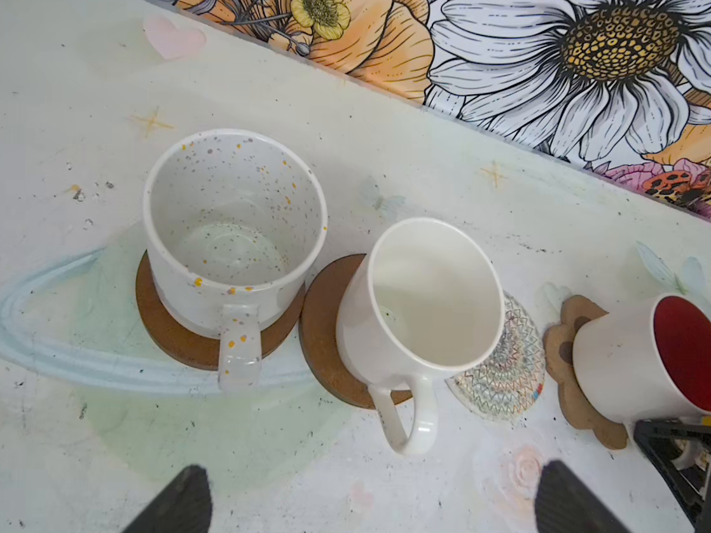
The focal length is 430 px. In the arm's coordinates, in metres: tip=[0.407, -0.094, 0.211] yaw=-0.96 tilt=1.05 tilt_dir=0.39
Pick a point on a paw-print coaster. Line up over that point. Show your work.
Paw-print coaster: pixel (584, 408)
Going straight down, the gripper lands at: (253, 514)
Error right in the picture ≈ 0.264 m
Error up in the picture ≈ 0.072 m
Picture right, in the arm's axes = (cos(yaw), sin(yaw)) = (cos(-0.96), sin(-0.96)) = (0.574, -0.819)
Picture up, in the arm's axes = (-sin(yaw), cos(yaw)) = (0.819, 0.574)
Move = error right × picture right + error up × picture up = 0.264 × (0.574, -0.819) + 0.072 × (0.819, 0.574) = (0.211, -0.175) m
Target = tip + move = (0.407, -0.094) + (0.211, -0.175) = (0.618, -0.269) m
Distance to move = √(0.211² + (-0.175)²) = 0.274 m
Lined up before the move (within 0.02 m)? 0.274 ≥ 0.02, so no
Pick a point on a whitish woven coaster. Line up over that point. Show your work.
Whitish woven coaster: pixel (505, 374)
Going straight down, the gripper lands at: (253, 514)
Error right in the picture ≈ 0.186 m
Error up in the picture ≈ 0.092 m
Picture right, in the arm's axes = (cos(yaw), sin(yaw)) = (cos(-0.96), sin(-0.96)) = (0.574, -0.819)
Picture up, in the arm's axes = (-sin(yaw), cos(yaw)) = (0.819, 0.574)
Move = error right × picture right + error up × picture up = 0.186 × (0.574, -0.819) + 0.092 × (0.819, 0.574) = (0.182, -0.100) m
Target = tip + move = (0.407, -0.094) + (0.182, -0.100) = (0.589, -0.194) m
Distance to move = √(0.182² + (-0.100)²) = 0.208 m
Lined up before the move (within 0.02 m)? 0.208 ≥ 0.02, so no
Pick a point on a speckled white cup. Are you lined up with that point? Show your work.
Speckled white cup: pixel (233, 236)
Going straight down, the gripper lands at: (253, 514)
Error right in the picture ≈ -0.039 m
Error up in the picture ≈ 0.155 m
Picture right, in the arm's axes = (cos(yaw), sin(yaw)) = (cos(-0.96), sin(-0.96)) = (0.574, -0.819)
Picture up, in the arm's axes = (-sin(yaw), cos(yaw)) = (0.819, 0.574)
Move = error right × picture right + error up × picture up = -0.039 × (0.574, -0.819) + 0.155 × (0.819, 0.574) = (0.105, 0.121) m
Target = tip + move = (0.407, -0.094) + (0.105, 0.121) = (0.512, 0.027) m
Distance to move = √(0.105² + 0.121²) = 0.160 m
Lined up (within 0.02 m)? 0.160 ≥ 0.02, so no
